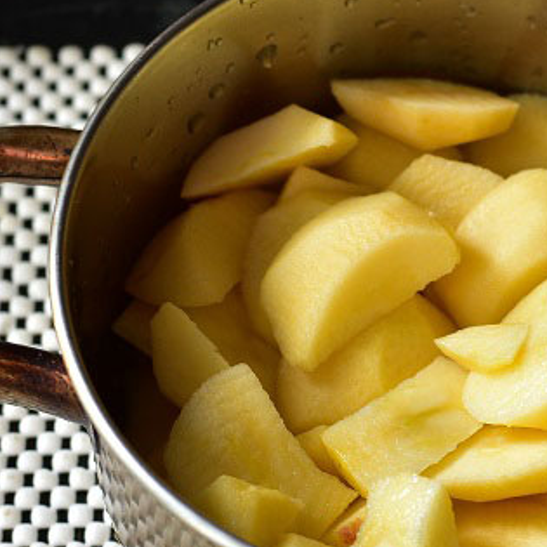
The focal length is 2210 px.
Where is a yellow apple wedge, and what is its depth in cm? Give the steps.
Pixel: (349, 273)
Opposite edges: (271, 329), (429, 217)
Apparent size = √((429 - 271)² + (329 - 217)²) = 194 px
Actual size ≈ 4.8 cm
Distance from the camera = focal length · actual size / apparent size = 2210 · 4.8 / 194 = 54.7 cm
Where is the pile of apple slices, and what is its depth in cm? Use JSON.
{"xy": [474, 344], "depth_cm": 54.1}
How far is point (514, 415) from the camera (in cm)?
52.6
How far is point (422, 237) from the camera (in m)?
0.552
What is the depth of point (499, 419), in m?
0.529
